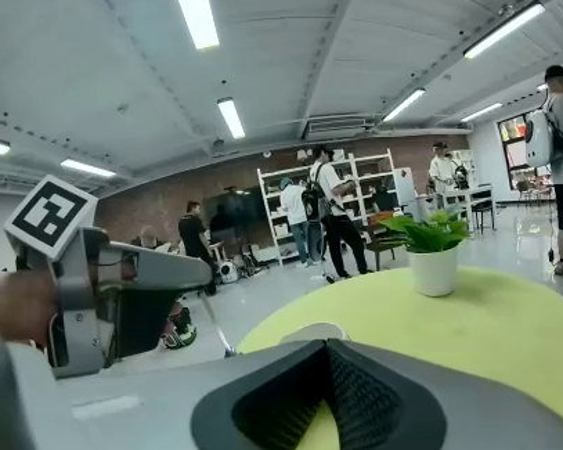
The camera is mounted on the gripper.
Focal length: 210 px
[request] Camera-to-surface at column 191, row 310 range? Roughly is fine.
[reply] 2.7 meters
[request] Quick one: the yellow-green table at column 504, row 328 or the surface at column 426, row 56, which is farther out from the camera?
[reply] the surface at column 426, row 56
